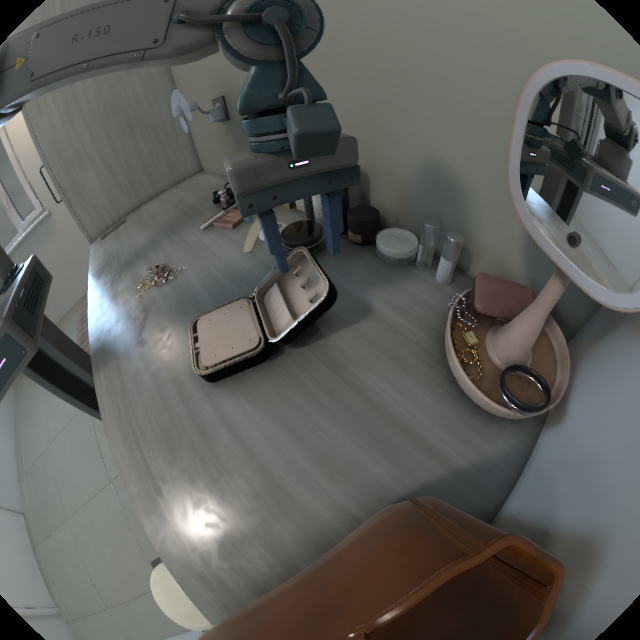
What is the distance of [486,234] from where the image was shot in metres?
0.29

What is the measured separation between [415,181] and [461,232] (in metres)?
0.10

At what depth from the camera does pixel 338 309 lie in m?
0.35

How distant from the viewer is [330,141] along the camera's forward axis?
0.344 feet

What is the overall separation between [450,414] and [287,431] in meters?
0.18

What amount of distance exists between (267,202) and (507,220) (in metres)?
0.30

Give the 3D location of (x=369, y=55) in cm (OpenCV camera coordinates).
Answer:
(6.9, -37.1, 21.2)

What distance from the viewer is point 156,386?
303 mm

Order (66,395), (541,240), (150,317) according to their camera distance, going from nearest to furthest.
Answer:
(541,240) → (150,317) → (66,395)

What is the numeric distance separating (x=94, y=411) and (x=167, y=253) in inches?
25.45

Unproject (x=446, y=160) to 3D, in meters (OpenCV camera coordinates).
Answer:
(0.172, -0.217, 0.268)

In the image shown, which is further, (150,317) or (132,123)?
(132,123)

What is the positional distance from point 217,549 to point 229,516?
0.149 feet

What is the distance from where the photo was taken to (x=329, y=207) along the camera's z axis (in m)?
0.23

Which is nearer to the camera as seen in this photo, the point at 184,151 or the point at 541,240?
the point at 541,240

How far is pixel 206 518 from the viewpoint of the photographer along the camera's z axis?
0.20 meters

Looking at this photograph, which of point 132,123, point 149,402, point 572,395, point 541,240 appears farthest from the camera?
point 132,123

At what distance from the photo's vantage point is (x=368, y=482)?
0.21m

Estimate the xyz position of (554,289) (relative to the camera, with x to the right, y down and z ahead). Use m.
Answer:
(0.214, -0.028, 0.161)

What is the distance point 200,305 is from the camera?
38.7cm

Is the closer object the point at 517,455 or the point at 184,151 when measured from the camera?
the point at 517,455

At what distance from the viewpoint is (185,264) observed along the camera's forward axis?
1.535 ft

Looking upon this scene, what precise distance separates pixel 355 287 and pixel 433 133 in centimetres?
25.4
